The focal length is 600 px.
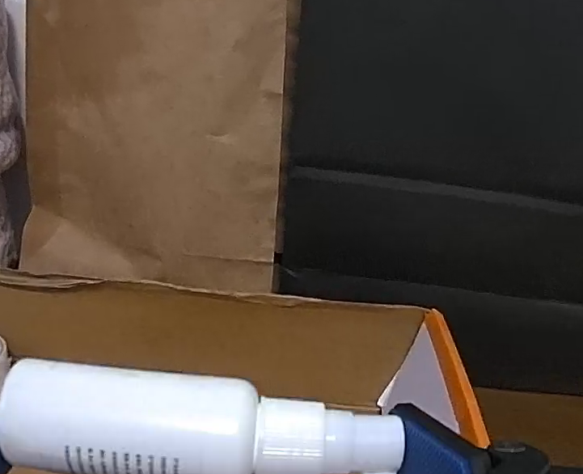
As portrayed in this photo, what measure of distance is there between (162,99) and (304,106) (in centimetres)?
10.6

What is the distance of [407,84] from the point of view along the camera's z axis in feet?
1.085

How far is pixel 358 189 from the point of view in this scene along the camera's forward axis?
35.2 centimetres

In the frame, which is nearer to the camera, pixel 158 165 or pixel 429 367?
pixel 429 367

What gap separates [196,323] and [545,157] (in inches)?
8.82

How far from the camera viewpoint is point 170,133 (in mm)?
392

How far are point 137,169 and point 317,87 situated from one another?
14.2 cm

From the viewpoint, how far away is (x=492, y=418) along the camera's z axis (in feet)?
1.125

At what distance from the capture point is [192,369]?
0.335m

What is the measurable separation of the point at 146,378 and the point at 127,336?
0.715 feet

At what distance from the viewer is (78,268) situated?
0.427 m

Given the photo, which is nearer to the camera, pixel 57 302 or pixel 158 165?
pixel 57 302

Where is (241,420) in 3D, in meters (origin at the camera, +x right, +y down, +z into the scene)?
(-0.010, 0.037, 0.118)

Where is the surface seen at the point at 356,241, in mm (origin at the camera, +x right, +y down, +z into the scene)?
(40, 3, 361)

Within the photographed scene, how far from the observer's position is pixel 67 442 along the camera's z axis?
4.35 inches

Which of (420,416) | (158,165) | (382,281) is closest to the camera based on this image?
(420,416)

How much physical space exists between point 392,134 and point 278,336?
13.1 cm

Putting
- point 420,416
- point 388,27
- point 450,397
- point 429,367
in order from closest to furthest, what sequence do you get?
point 420,416, point 450,397, point 429,367, point 388,27

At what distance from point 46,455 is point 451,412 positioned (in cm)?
18.2

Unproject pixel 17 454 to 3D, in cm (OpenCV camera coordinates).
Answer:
(-5.6, 4.5, 11.0)

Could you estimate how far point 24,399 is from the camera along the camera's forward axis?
112mm

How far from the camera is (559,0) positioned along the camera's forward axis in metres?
0.303

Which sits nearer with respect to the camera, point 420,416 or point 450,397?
point 420,416
